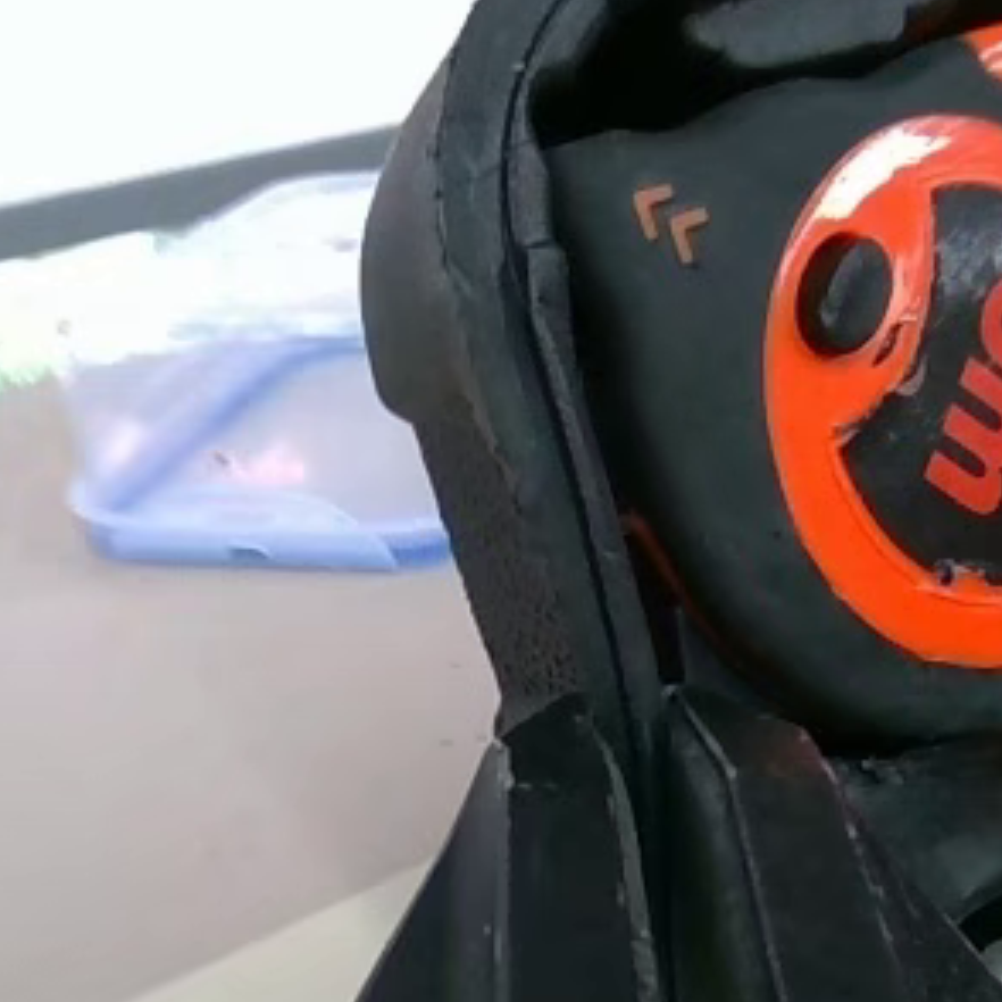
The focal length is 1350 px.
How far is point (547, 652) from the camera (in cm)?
10.1
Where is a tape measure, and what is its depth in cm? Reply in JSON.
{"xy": [887, 342], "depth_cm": 10.6}
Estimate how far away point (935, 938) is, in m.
0.071
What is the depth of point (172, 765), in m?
0.283
